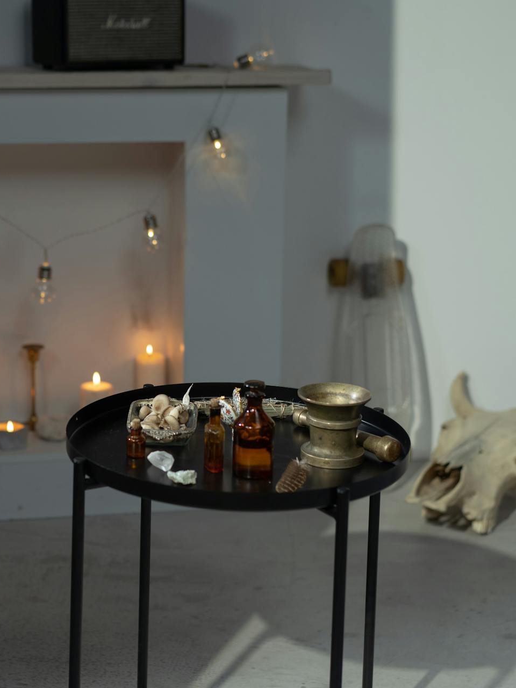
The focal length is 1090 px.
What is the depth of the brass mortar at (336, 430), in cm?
187.3
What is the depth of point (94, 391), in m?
3.31
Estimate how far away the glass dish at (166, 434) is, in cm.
198.2
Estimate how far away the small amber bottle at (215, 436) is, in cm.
186.1
